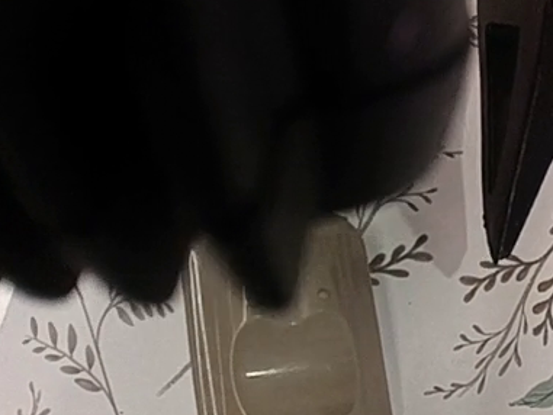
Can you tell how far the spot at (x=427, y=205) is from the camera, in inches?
5.8

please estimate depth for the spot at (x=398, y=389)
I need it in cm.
13.1

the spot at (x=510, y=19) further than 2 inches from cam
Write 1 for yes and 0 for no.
1

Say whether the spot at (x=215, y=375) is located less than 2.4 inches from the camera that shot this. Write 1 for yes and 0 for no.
0

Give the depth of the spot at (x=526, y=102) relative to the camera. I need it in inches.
3.6

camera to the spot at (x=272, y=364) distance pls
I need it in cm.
10.9

